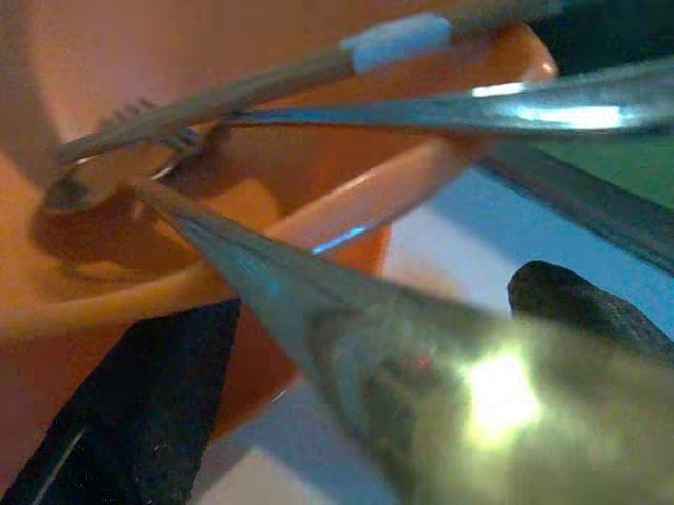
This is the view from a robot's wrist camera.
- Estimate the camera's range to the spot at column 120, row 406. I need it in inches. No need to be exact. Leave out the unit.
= 2
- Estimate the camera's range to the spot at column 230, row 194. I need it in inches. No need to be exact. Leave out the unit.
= 5
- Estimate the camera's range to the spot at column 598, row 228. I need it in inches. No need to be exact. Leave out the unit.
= 6
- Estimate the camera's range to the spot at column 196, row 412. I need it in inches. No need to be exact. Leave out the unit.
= 3
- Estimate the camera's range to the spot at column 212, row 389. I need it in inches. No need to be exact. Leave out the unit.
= 3
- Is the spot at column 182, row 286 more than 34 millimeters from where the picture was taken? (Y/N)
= Y
